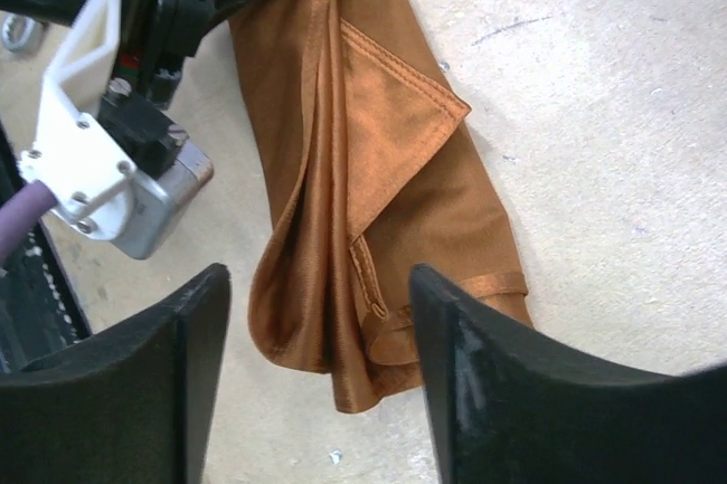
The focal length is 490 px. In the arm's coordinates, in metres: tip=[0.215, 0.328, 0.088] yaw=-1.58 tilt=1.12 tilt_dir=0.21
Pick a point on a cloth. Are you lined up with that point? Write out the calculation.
Cloth: pixel (386, 205)
Where the gripper would land if lowered vertically: (363, 281)
Offset right in the image ≈ 0.004 m
Offset up in the image ≈ 0.033 m
Image right, in the arm's axes = (cos(yaw), sin(yaw)) = (cos(-1.58), sin(-1.58)) = (-0.009, -1.000)
Image up, in the arm's axes = (-sin(yaw), cos(yaw)) = (1.000, -0.009)
Move = offset right × image right + offset up × image up = 0.004 × (-0.009, -1.000) + 0.033 × (1.000, -0.009) = (0.033, -0.004) m
Goal = tip + move = (0.215, 0.328) + (0.033, -0.004) = (0.248, 0.324) m
Distance to move = √(0.033² + (-0.004)²) = 0.033 m
Lined up (within 0.02 m)? 0.033 ≥ 0.02, so no
